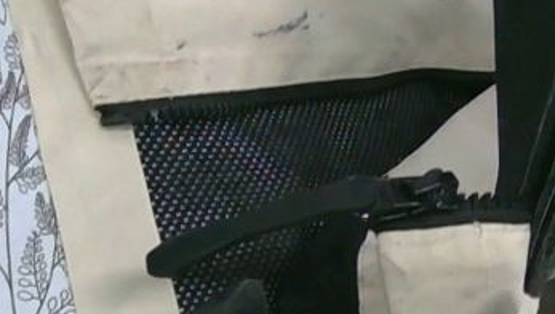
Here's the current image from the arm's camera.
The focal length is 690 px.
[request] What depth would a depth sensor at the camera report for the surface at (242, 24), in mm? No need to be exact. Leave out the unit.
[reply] 241
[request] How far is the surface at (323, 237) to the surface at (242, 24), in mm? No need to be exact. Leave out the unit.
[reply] 76
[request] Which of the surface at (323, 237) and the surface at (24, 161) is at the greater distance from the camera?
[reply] surface at (323, 237)
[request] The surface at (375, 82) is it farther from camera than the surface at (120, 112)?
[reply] yes
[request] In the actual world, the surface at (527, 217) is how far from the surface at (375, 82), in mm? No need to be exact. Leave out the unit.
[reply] 134
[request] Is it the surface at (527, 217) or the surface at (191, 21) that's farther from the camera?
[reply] surface at (191, 21)
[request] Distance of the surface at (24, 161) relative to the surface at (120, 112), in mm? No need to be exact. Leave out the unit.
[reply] 29
